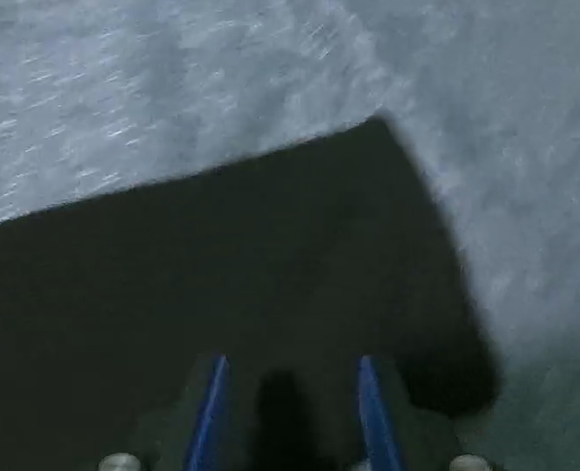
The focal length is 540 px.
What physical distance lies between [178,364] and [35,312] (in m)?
0.056

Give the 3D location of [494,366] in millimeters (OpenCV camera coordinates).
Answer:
(63, 41, 154)

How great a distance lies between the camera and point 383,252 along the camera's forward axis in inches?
6.40

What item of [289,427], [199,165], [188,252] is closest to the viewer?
[289,427]

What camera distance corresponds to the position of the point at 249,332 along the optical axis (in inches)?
6.10

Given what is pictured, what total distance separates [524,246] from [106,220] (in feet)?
0.485

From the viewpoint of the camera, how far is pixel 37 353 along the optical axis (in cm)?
15.9

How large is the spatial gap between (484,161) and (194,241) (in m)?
0.116

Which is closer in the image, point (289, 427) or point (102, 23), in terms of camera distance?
point (289, 427)

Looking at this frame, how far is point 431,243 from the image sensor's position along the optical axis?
16.5 centimetres

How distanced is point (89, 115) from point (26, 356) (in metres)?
0.131

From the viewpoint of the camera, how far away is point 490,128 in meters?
0.208

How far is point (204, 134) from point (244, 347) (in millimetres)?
108

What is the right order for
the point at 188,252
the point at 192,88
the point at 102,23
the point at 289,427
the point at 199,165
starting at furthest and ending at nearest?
the point at 102,23
the point at 192,88
the point at 199,165
the point at 188,252
the point at 289,427

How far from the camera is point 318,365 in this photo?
5.83 inches

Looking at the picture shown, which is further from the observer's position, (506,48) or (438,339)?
(506,48)

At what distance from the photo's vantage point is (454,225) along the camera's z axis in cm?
18.6

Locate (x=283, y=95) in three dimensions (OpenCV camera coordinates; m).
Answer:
(-0.003, -0.063, 0.233)

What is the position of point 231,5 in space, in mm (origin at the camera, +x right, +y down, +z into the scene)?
(-33, -129, 280)

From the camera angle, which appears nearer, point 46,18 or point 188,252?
point 188,252

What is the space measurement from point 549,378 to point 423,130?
11.1cm

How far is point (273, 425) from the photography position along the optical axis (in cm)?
14.3

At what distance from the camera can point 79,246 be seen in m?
0.175
